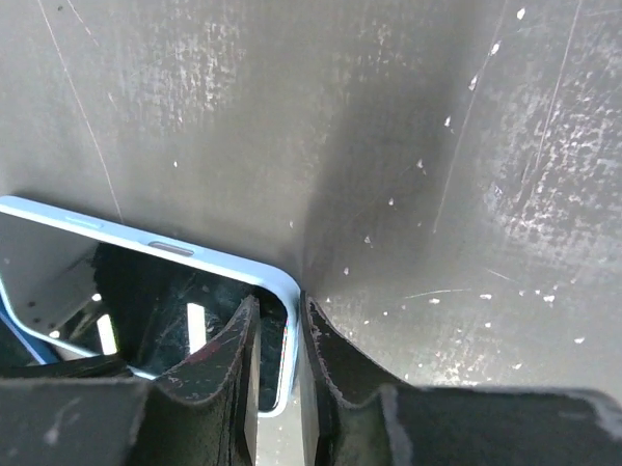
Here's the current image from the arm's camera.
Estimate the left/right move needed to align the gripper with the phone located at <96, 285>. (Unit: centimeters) left: 8.2
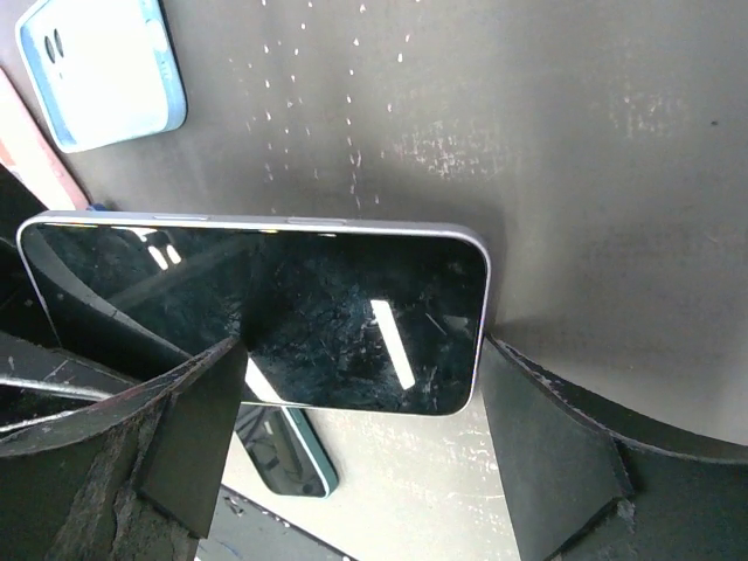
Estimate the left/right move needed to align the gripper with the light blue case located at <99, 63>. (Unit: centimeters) left: 14.4
